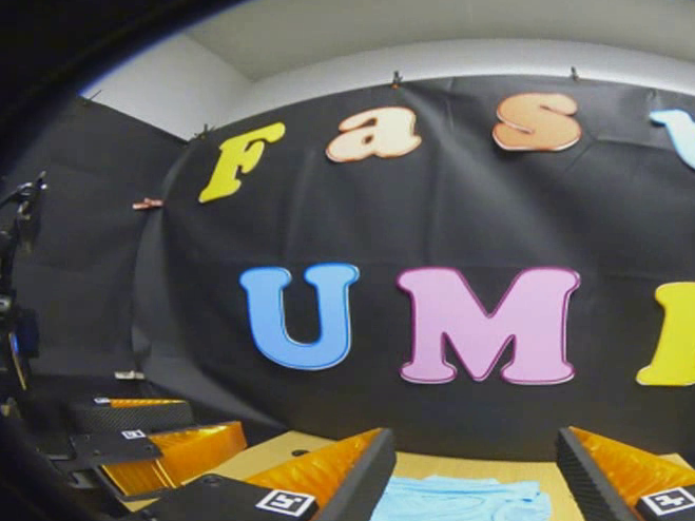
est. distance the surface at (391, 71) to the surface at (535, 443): 122.6 cm.
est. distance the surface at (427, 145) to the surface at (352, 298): 41.4 cm.
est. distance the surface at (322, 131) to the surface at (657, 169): 79.5 cm.
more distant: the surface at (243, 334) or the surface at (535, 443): The surface at (243, 334).
